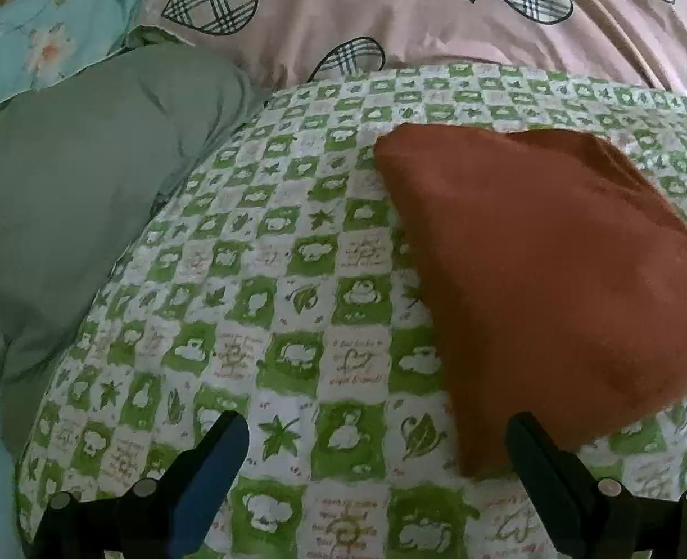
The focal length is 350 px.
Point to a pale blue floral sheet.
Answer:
[7,65]

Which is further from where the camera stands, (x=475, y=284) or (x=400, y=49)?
(x=400, y=49)

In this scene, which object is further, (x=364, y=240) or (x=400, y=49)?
(x=400, y=49)

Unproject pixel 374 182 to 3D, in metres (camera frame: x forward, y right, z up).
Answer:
(0.323, 0.028, 0.093)

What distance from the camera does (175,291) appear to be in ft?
0.921

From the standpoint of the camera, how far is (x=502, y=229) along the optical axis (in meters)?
0.194

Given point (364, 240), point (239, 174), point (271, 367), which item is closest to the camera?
point (271, 367)

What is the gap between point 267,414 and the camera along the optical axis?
18.3 cm

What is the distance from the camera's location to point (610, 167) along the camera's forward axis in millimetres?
230

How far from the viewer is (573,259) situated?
0.167 metres

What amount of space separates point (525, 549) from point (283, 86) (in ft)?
2.140

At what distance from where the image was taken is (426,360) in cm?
18.6

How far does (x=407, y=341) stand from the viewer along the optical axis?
19.8 cm

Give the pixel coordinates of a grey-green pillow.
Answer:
[63,210]

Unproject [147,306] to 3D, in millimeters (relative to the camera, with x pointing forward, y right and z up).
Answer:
(275, -177, -19)

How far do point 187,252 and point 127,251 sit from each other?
0.347 feet

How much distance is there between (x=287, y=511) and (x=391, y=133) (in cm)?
32.5

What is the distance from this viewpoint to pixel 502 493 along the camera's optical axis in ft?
0.394

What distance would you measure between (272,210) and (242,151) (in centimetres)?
16.1
